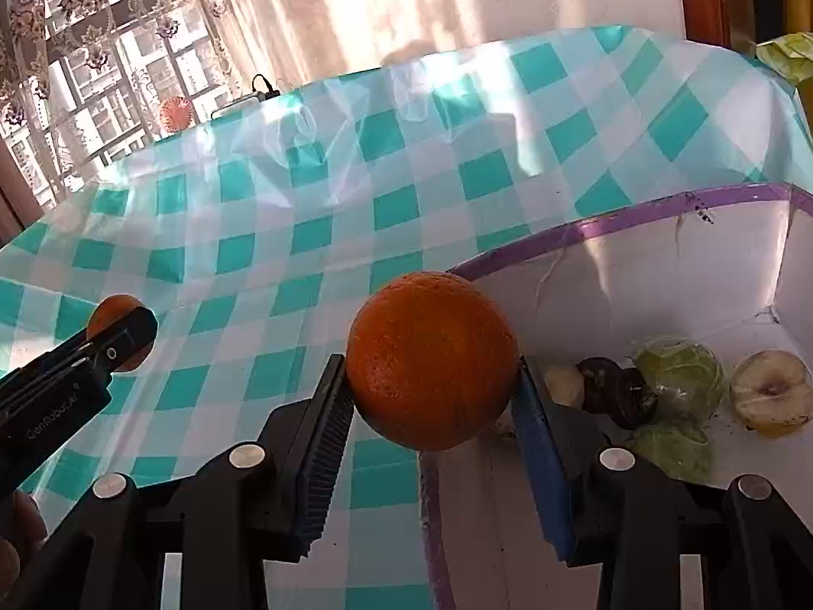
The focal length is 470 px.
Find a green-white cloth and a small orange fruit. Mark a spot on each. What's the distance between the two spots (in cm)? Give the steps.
Green-white cloth: pixel (256, 226), depth ≈ 60.3 cm
Small orange fruit: pixel (429, 344), depth ≈ 10.3 cm
Gap in the image plane ≈ 24.1 cm
Depth gap = 60.3 − 10.3 = 50.0 cm
Distance = √(gap in the image plane² + depth gap²) = √(24.1² + 50.0²) = 55.5 cm
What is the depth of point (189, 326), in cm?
49.6
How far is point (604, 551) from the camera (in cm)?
6.1
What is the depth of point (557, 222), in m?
0.467
